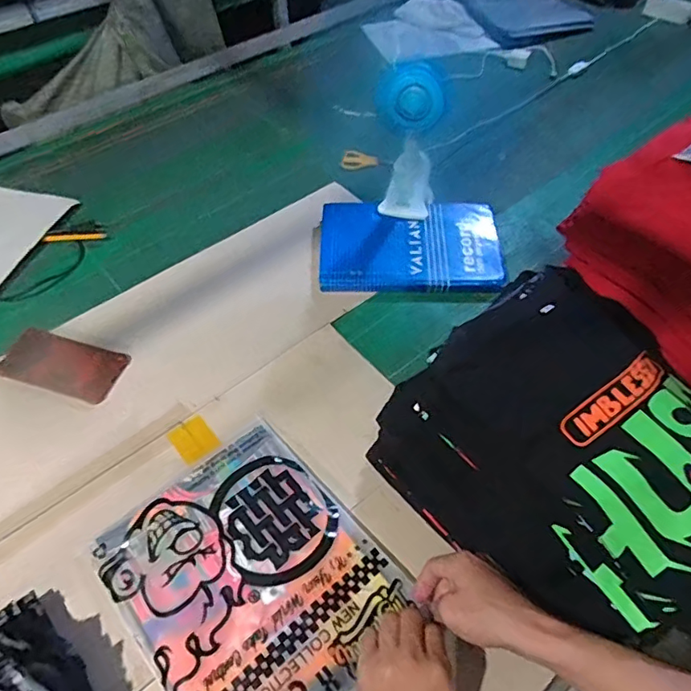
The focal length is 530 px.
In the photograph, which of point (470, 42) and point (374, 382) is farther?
point (470, 42)

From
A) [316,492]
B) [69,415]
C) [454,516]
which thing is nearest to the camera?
[454,516]

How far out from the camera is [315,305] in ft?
2.605

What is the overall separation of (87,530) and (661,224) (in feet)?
2.230

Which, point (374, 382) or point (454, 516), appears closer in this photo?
point (454, 516)

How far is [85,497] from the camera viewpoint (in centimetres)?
62.8

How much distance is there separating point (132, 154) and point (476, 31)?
85.1cm

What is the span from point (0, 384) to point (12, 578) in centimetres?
26.2

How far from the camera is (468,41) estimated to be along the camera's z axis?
1.263 meters

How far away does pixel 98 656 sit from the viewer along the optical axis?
523 mm

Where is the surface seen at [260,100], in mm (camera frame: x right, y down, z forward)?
(-179, -516, 1117)

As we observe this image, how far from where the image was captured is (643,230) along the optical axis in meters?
0.497

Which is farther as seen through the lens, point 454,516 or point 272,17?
point 272,17

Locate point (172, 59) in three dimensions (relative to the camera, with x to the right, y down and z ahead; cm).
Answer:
(-51.6, -85.3, 157.7)

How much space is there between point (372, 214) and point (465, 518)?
52.6 cm

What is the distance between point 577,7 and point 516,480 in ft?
4.285

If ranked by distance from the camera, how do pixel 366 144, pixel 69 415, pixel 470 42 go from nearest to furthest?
pixel 69 415
pixel 366 144
pixel 470 42

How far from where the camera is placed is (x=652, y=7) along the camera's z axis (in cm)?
135.7

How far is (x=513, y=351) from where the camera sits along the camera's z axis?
47.2cm

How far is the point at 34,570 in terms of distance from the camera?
1.894 feet

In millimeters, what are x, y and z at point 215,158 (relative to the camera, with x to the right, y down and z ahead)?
(-241, -347, 984)

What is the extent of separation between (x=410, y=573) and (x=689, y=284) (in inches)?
15.63

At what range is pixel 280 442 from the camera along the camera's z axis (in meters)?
0.658
